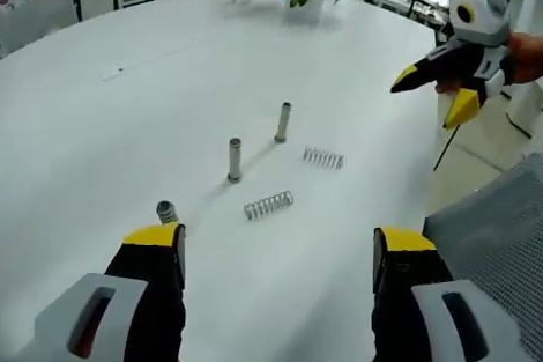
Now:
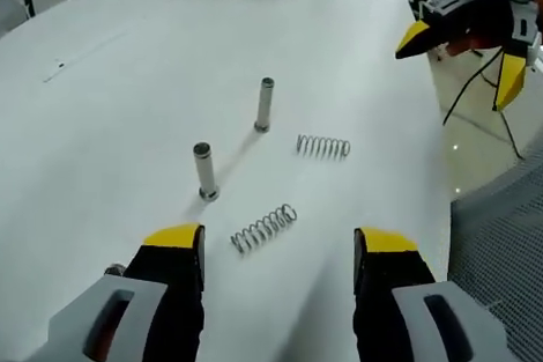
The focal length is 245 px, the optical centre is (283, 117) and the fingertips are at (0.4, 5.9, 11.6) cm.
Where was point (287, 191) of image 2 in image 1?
[290, 184]
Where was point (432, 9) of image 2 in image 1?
[424, 58]
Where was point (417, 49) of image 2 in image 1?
[409, 86]
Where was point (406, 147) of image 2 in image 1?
[395, 166]
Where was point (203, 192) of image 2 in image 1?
[230, 176]
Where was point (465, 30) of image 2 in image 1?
[450, 72]
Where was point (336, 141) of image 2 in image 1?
[334, 155]
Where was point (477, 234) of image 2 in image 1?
[444, 245]
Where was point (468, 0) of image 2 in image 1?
[453, 47]
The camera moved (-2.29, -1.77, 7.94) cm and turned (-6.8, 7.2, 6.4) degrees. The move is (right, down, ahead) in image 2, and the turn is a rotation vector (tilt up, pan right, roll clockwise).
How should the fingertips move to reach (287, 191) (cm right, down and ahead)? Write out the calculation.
Match in image 1: (290, 184)
Lens distortion: small
Corrected for the turn = (290, 184) rotated by (6.8, -7.2, -6.4) degrees = (265, 154)
Parallax in y = 154 - 191 = -37 px
Pixels from centre = 154 - 117 = 37 px
Depth = (focal length * move down - pixels from centre * move ahead) / parallax = (245 * (-1.77) - 37 * 7.94) / (-37) = (-433.65 - 293.78) / (-37) = -727.43 / (-37) = 19.7 cm
Right of the camera ≈ 0.3 cm
Down from the camera ≈ 6.2 cm
Offset = (right, down, depth) - fingertips = (0.3, 6.2, 19.7) - (0.4, 5.9, 11.6) = (-0.1, 0.3, 8.1) cm
Would closing now pinch that exact spot? no
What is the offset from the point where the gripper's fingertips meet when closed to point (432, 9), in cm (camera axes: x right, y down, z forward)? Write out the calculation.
Match in image 1: (424, 58)
Lens distortion: too large to triangulate
Estimated depth ≈ 20.4 cm
Right of the camera ≈ 15.6 cm
Down from the camera ≈ -11.3 cm
Offset = (right, down, depth) - fingertips = (15.6, -11.3, 20.4) - (0.4, 5.9, 11.6) = (15.2, -17.2, 8.8) cm
Would closing now pinch that exact spot? no
